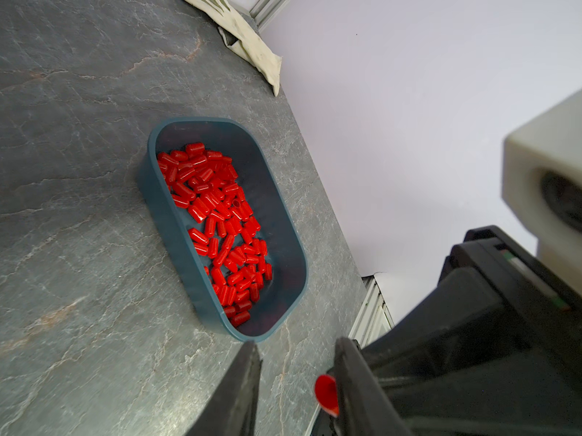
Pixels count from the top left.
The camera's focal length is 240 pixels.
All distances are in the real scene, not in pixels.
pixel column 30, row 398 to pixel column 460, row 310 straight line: 0.279 m
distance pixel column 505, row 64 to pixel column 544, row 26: 0.069 m
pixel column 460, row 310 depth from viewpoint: 0.095 m
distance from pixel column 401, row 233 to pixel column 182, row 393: 0.562 m
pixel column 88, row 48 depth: 0.276 m
